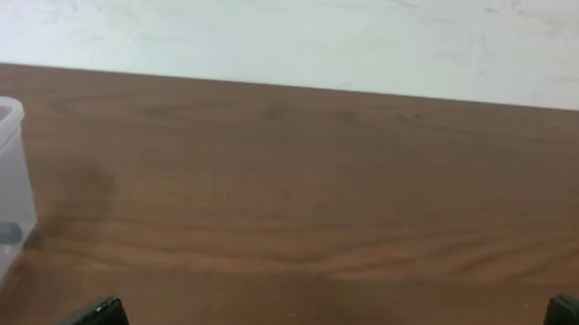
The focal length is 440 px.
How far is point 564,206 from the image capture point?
420 mm

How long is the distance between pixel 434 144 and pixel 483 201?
0.357 feet

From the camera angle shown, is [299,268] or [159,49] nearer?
[299,268]

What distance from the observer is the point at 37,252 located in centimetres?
33.4

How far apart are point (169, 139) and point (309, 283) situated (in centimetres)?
23.7

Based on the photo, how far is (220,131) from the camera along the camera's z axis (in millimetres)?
501

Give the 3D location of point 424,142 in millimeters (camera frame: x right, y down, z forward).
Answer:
(161, -24, 512)

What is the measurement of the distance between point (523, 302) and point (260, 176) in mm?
252

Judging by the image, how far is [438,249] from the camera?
1.176 feet

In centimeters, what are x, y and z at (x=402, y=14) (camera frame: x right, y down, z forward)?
(14.7, -19.0, 55.9)

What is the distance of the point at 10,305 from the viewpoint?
29.3 centimetres

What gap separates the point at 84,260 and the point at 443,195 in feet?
1.04

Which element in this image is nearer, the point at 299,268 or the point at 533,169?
the point at 299,268

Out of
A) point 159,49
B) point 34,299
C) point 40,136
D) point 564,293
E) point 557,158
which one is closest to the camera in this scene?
point 34,299

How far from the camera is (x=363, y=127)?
0.53 meters

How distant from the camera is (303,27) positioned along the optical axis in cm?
57.0

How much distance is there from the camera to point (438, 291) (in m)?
0.32

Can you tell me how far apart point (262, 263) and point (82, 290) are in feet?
0.40

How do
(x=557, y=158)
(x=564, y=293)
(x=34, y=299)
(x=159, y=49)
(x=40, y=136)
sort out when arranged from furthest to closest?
(x=159, y=49) > (x=557, y=158) > (x=40, y=136) > (x=564, y=293) > (x=34, y=299)

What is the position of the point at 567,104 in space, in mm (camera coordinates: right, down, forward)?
(415, -87, 622)

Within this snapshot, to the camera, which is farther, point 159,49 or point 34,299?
point 159,49

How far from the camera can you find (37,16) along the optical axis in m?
0.57

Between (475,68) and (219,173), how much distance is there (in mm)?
392
